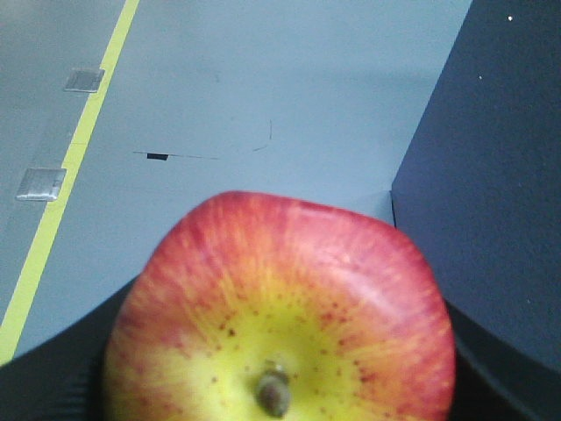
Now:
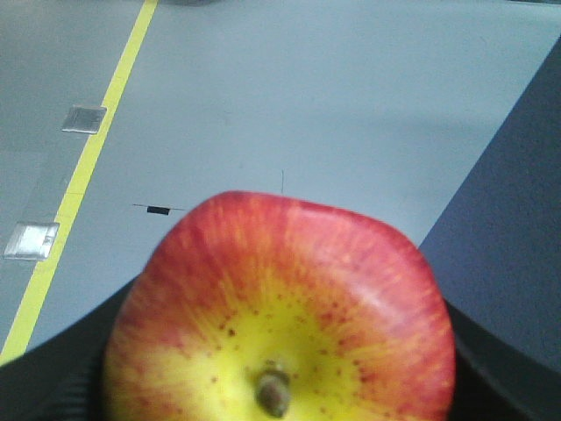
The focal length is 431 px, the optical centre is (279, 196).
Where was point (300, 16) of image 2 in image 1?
out of view
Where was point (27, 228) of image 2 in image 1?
[36, 174]
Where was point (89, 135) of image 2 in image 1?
[90, 94]
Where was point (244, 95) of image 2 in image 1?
[232, 56]
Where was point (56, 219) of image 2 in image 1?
[63, 166]
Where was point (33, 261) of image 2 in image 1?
[44, 202]
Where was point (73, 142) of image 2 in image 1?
[74, 100]
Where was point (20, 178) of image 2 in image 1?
[27, 132]
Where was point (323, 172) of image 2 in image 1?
[307, 121]
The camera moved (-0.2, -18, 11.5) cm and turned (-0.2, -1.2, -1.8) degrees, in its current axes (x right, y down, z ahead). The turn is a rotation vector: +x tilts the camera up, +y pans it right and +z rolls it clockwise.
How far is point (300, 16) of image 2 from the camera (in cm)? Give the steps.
In image 1: out of view, so can't triangulate
Estimated depth ≈ 175.4 cm
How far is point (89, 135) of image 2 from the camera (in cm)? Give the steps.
In image 1: (90, 94)
Lens distortion: small
Without the rotation = (90, 94) rotated by (0.2, 1.2, 1.8) degrees = (104, 88)
Disparity in y = 88 - 135 = -47 px
Pixels from centre = 88 - 196 = -108 px
Depth = (focal length * move down - pixels from centre * move ahead) / disparity = (431 * (-18) - (-108) * 11.5) / (-47) = (-7758 - (-1242)) / (-47) = -6516 / (-47) = 138.6 cm
